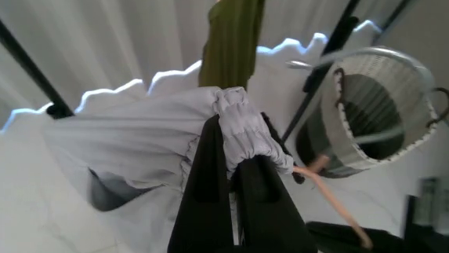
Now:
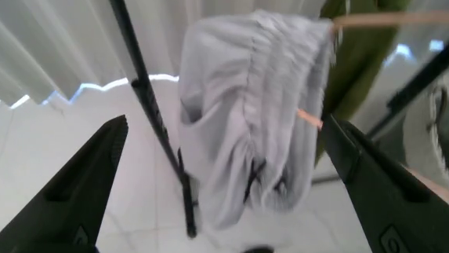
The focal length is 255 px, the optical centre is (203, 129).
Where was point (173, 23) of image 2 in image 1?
[99, 36]
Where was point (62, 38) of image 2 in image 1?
out of view
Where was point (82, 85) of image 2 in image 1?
[14, 111]
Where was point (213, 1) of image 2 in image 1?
[135, 11]
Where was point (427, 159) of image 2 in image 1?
[340, 133]
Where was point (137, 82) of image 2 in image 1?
[53, 109]
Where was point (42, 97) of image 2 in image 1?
out of view
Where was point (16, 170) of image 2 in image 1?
out of view
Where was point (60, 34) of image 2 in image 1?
out of view
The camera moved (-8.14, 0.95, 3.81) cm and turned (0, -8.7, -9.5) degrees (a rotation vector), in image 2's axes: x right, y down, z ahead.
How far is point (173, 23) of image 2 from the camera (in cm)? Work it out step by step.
In image 1: (99, 36)
Lens distortion: small
With the camera's turn undone = (99, 36) rotated by (0, 8.7, 9.5) degrees = (157, 28)
Disparity in x = 157 - 173 = -16 px
Pixels from centre = 157 - 203 = -46 px
Depth = (focal length * move right - pixels from centre * move ahead) / disparity = (255 * (-8.14) - (-46) * 3.81) / (-16) = (-2075.7 - (-175.26)) / (-16) = -1900.44 / (-16) = 118.8 cm
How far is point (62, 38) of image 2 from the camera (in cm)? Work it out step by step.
In image 1: out of view, so can't triangulate
Depth by eye: about 117.2 cm
